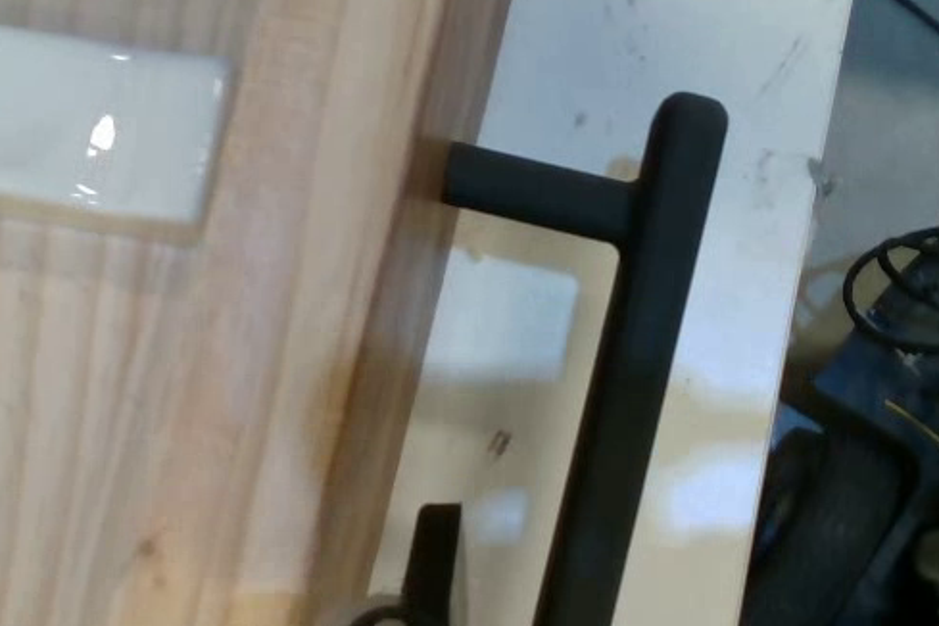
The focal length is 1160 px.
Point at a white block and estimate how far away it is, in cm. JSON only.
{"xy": [54, 123], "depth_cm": 27.5}
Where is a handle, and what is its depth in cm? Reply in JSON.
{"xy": [630, 392], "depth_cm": 22.6}
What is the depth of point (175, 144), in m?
0.274
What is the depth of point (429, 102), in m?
0.201
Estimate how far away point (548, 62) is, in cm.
31.3
